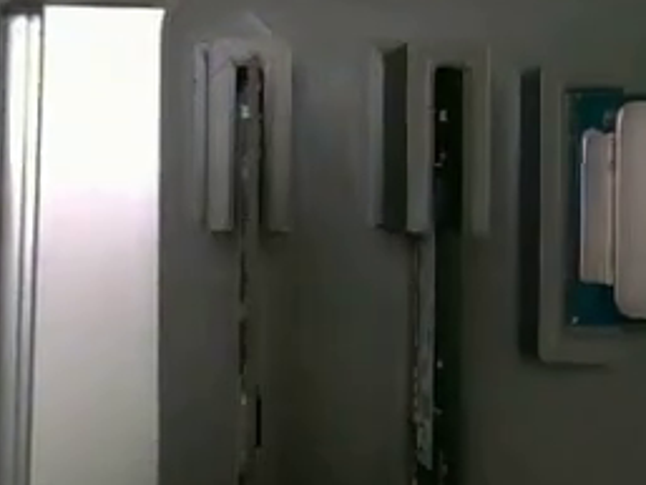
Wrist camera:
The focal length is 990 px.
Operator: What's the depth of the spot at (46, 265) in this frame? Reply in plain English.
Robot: The distance from the camera to the spot at (46, 265) is 204 millimetres.
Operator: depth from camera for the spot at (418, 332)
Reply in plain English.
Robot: Measured from the camera, the spot at (418, 332) is 204 millimetres away.
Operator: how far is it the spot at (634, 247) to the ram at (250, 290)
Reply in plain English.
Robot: The distance separating the spot at (634, 247) and the ram at (250, 290) is roughly 74 millimetres.
